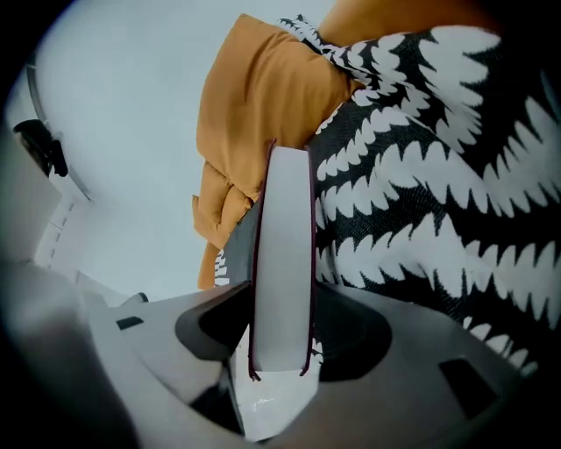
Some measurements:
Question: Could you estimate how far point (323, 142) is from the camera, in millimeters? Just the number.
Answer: 209

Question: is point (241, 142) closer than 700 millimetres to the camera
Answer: yes

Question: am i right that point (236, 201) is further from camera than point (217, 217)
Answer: no

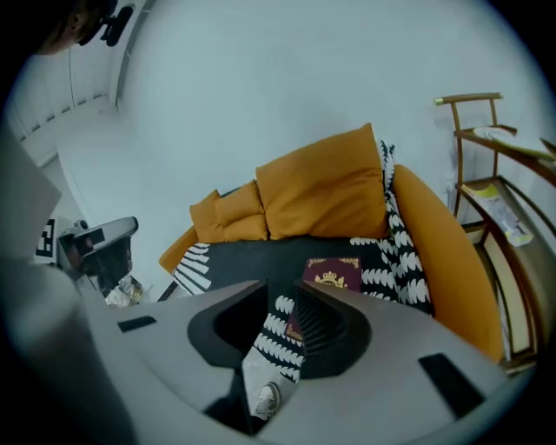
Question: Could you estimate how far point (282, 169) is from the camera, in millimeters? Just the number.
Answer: 527

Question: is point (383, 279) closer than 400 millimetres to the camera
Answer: yes

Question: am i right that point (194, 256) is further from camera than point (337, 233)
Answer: yes

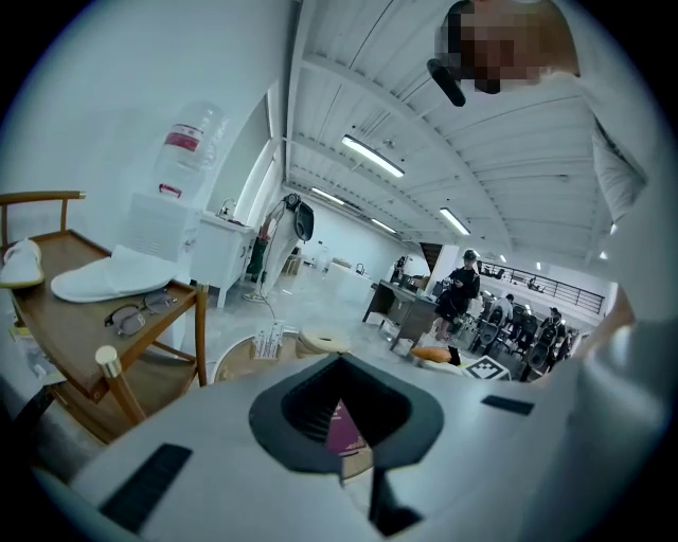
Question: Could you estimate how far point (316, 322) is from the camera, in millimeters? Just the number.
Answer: 1983

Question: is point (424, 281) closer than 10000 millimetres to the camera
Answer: yes

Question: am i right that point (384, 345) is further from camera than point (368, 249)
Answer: no

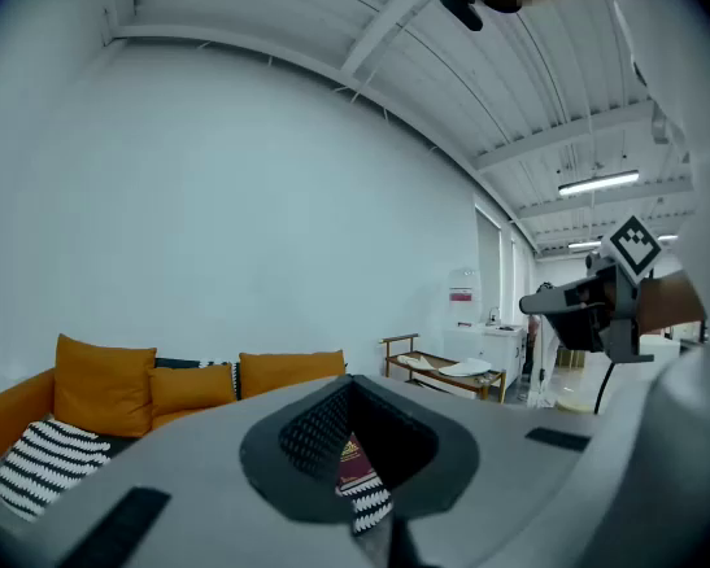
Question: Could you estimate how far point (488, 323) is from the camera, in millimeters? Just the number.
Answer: 2417

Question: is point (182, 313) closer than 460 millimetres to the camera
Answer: no

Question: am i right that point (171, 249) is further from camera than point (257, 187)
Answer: no

